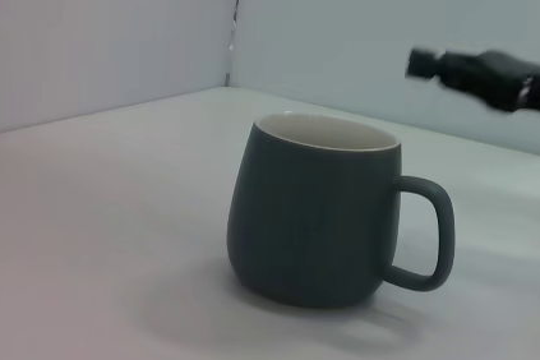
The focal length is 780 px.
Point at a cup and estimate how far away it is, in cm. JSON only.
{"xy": [319, 184], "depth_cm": 38.9}
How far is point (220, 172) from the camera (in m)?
0.615
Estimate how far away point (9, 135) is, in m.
0.630
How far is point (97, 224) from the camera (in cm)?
47.8
